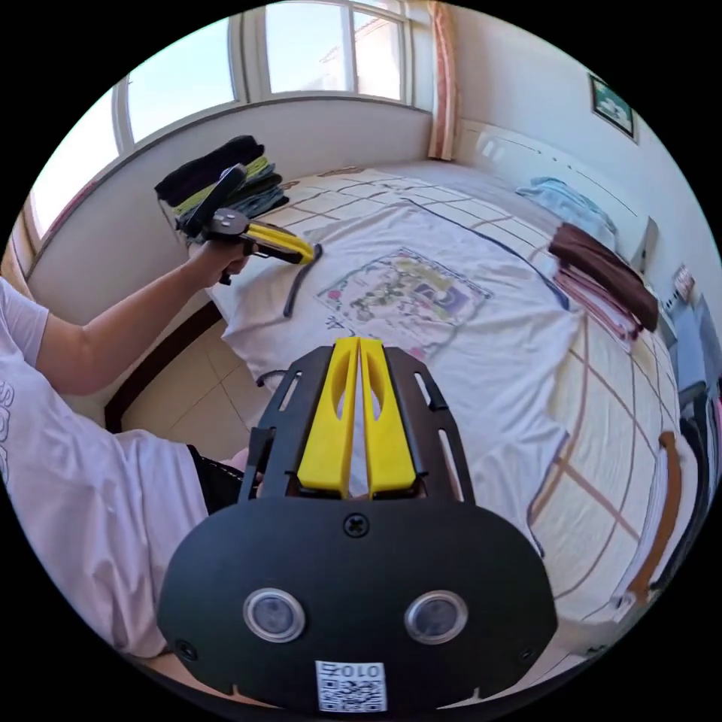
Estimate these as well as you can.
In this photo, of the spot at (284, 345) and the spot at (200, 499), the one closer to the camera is the spot at (200, 499).
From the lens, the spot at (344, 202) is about 0.542 m away.
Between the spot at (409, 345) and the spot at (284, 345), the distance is 0.173 m.
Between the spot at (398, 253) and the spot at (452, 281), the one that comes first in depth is the spot at (452, 281).
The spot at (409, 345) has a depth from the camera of 0.250 m.
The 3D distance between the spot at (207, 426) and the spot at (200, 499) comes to 0.837 m.
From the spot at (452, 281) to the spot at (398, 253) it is 0.118 m.
